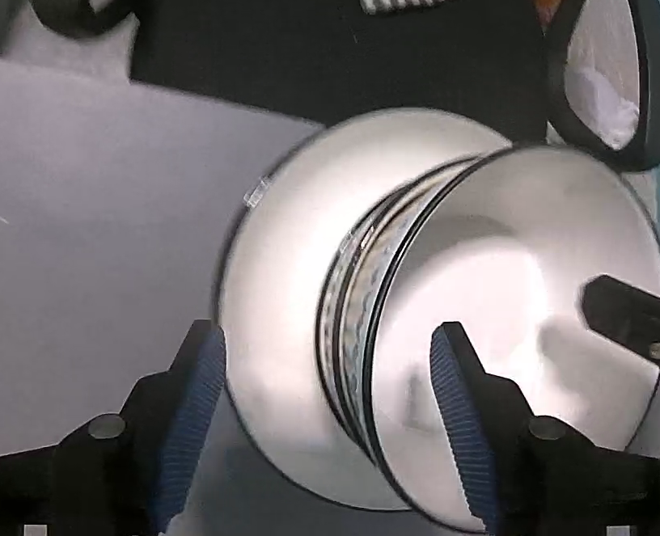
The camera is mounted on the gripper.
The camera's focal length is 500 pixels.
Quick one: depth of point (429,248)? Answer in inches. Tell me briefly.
Point (429,248) is at a depth of 5.9 inches.
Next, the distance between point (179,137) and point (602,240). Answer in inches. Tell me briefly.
Between point (179,137) and point (602,240), the distance is 6.9 inches.
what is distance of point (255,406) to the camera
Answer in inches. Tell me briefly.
The depth of point (255,406) is 6.8 inches.
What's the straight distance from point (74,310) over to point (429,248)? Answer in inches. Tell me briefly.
Taking depth into account, point (74,310) and point (429,248) are 5.9 inches apart.
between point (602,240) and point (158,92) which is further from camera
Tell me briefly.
Of point (602,240) and point (158,92), the one with the larger depth is point (158,92).
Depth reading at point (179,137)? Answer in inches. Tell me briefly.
The camera is separated from point (179,137) by 8.1 inches.
